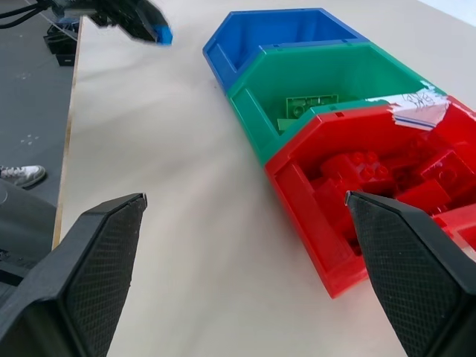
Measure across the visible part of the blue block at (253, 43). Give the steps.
Real size ≈ 17.5 cm
Edge pixels: (207, 60), (332, 15)
Apparent size = √((332 - 207)² + (60 - 15)²) = 133 px
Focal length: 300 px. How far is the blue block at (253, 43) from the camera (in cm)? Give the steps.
Distance = focal length × real size / apparent size = 300 × 17.5 / 133 = 39.5 cm
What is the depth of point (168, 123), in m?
0.342
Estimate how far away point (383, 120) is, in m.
0.246
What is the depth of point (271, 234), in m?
0.244
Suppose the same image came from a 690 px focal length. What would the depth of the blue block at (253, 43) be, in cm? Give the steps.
Distance = focal length × real size / apparent size = 690 × 17.5 / 133 = 90.8 cm
